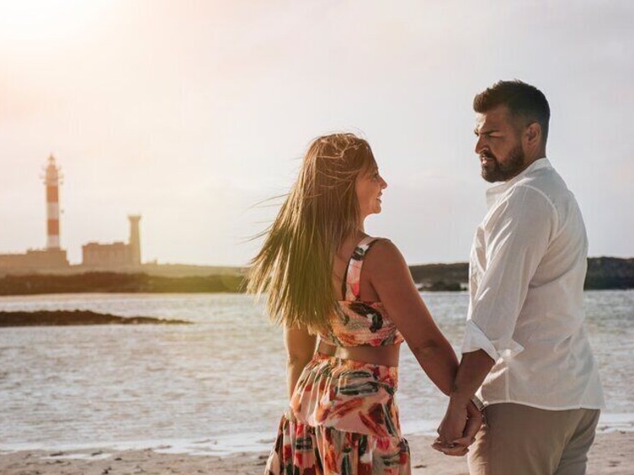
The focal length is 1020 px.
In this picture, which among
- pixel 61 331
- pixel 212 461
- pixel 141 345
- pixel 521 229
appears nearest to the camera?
pixel 521 229

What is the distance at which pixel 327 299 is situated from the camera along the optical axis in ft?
9.03

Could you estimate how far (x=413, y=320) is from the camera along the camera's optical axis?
2.70m

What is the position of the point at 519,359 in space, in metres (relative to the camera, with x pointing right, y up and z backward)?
(0.52, -0.32, -2.63)

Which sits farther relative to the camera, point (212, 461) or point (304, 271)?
point (212, 461)

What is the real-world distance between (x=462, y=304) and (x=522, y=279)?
5764cm

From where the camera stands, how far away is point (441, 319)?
144 ft

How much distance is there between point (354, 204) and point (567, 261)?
59 centimetres

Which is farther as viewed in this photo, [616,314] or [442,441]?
[616,314]

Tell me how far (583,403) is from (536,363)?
18cm

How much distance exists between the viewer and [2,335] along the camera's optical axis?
1676 inches

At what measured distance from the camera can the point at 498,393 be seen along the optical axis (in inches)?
105

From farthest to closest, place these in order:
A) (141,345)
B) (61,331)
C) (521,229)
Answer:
(61,331) → (141,345) → (521,229)

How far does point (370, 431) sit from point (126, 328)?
44.3 m

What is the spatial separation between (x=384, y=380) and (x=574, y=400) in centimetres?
50

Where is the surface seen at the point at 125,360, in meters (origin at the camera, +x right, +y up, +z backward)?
(-5.50, -3.52, -29.13)

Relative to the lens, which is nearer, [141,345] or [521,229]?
[521,229]

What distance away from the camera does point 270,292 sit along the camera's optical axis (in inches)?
114

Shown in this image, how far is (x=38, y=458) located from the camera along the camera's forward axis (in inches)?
374

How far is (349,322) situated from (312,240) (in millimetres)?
246

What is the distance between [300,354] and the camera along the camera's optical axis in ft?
9.86

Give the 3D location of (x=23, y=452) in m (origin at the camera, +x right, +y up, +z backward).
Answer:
(-2.90, -2.13, -10.07)

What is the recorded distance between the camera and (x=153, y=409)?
49.0 ft
